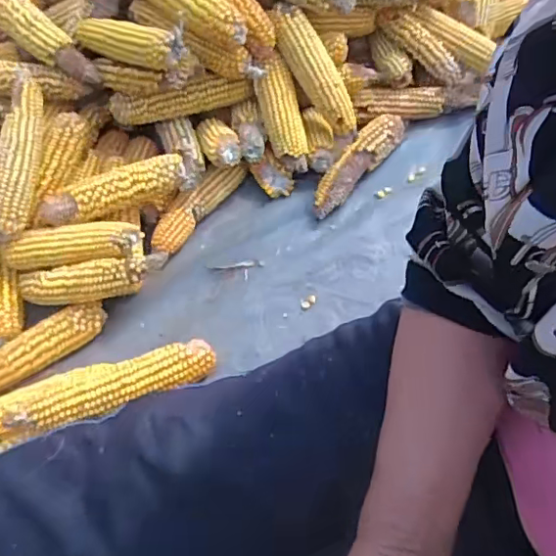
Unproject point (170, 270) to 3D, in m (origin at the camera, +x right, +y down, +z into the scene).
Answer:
(-0.140, -0.013, 0.736)

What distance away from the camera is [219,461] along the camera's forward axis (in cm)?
48.1

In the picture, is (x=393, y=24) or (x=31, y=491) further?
(x=393, y=24)

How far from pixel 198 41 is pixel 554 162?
55.5cm

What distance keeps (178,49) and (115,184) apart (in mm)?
177

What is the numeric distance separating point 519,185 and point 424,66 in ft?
1.929

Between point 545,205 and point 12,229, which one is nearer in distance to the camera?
point 545,205

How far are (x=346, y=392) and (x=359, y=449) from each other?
4.7cm

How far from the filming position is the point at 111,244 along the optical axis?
0.668 meters

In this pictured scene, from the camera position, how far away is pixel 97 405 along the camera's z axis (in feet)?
1.988

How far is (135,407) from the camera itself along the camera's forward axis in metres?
0.537

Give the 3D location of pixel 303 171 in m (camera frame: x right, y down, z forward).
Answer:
(0.037, -0.149, 0.758)

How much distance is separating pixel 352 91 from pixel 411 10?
0.451 feet

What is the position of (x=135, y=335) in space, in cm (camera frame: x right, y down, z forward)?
(-17.7, 6.8, 71.3)

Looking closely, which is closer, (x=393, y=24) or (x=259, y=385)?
(x=259, y=385)

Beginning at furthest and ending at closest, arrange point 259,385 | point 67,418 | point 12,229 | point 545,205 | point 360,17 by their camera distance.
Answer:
point 360,17 → point 12,229 → point 67,418 → point 259,385 → point 545,205

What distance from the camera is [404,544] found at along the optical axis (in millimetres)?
367

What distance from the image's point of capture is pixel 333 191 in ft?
2.431

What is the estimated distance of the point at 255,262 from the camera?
732 mm

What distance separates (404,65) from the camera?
2.502 ft

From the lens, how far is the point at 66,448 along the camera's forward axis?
549 millimetres

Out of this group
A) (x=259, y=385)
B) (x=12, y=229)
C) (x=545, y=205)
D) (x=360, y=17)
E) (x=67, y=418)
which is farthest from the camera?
(x=360, y=17)

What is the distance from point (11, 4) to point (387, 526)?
733 millimetres
